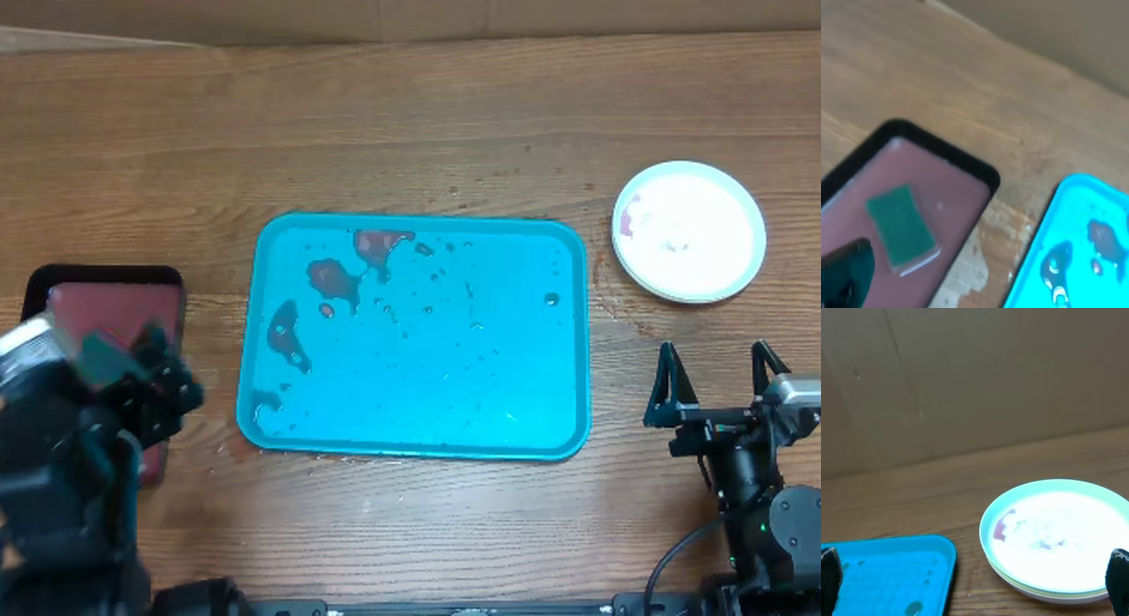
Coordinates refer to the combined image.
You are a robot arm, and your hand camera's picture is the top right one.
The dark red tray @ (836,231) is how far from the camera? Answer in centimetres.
around 33.0 cm
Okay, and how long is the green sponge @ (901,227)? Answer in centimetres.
around 9.3 cm
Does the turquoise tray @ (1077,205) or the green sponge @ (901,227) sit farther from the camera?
the turquoise tray
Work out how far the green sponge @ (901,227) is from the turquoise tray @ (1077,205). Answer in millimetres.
around 254 mm
